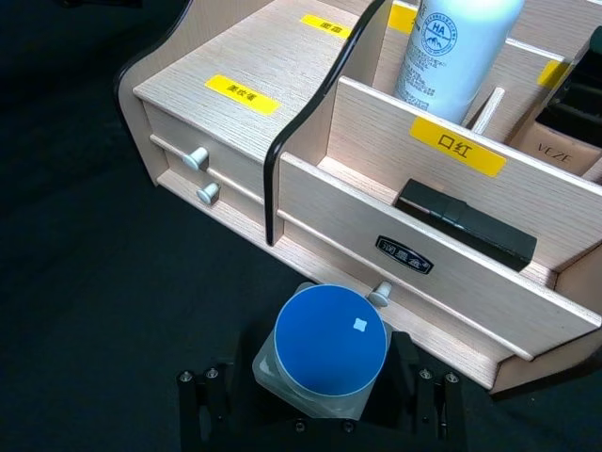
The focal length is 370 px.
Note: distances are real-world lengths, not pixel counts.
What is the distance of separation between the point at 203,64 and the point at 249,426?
22.3cm

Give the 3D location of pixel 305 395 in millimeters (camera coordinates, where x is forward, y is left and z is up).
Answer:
(170, -3, -78)

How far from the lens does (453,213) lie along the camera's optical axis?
0.679ft

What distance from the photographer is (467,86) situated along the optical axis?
0.605ft

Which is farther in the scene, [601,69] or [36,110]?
[36,110]

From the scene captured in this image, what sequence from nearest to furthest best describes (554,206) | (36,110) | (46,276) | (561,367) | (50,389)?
(561,367) < (554,206) < (50,389) < (46,276) < (36,110)

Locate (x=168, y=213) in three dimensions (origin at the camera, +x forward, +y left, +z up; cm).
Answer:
(27.3, 9.6, 1.0)

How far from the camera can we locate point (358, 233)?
0.20 meters

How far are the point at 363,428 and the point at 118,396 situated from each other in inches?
6.29

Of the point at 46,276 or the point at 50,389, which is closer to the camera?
the point at 50,389

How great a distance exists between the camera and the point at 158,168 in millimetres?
280

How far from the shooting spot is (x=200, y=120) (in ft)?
0.70

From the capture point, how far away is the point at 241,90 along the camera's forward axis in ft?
0.75

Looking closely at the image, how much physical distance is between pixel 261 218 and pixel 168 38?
0.13 m

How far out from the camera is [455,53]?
0.17 m

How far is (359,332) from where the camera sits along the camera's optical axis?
0.18 meters

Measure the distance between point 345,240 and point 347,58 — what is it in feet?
0.33
